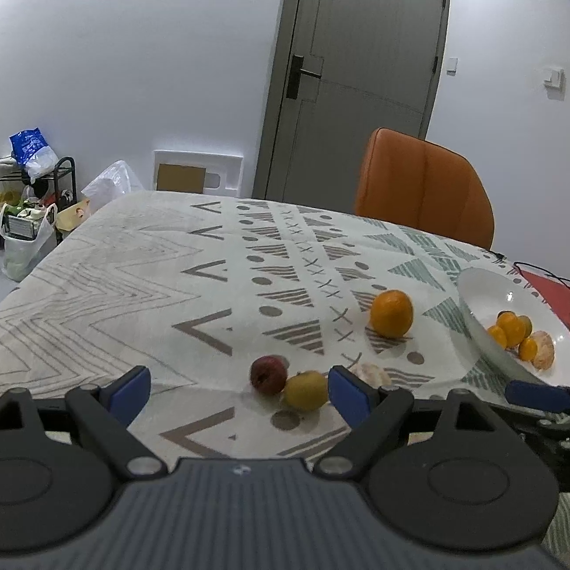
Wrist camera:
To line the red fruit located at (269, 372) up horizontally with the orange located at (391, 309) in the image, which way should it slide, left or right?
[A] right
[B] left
[A]
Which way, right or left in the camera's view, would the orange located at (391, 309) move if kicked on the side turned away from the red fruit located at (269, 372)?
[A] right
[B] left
[B]
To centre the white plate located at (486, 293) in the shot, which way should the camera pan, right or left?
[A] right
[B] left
[A]
